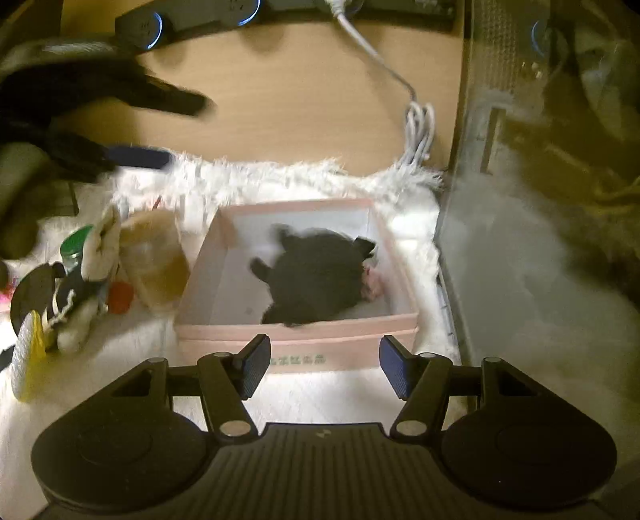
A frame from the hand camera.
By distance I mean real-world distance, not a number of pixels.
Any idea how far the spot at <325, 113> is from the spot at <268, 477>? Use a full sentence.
A string stretched from the spot at <325, 113> to the spot at <268, 477> would measure 40.5 cm.

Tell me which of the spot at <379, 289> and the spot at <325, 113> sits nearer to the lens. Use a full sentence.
Between the spot at <379, 289> and the spot at <325, 113>, the lens is nearest to the spot at <379, 289>.

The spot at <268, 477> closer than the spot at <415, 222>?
Yes

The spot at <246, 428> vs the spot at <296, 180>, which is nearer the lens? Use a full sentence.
Between the spot at <246, 428> and the spot at <296, 180>, the one that comes first in depth is the spot at <246, 428>.

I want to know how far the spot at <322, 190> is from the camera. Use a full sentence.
As far as I can tell, the spot at <322, 190> is 39.3 cm from the camera.

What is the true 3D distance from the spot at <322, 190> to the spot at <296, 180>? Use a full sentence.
The estimated distance from the spot at <296, 180> to the spot at <322, 190> is 4.1 cm.

